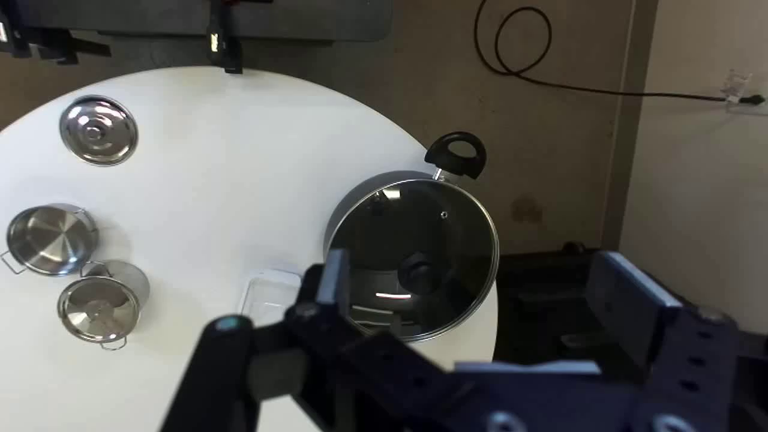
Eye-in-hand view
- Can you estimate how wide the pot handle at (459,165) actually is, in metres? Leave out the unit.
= 0.073
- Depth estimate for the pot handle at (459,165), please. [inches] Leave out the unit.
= 22.9
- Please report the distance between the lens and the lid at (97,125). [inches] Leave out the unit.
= 23.1
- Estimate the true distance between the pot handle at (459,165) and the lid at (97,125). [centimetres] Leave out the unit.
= 48.4
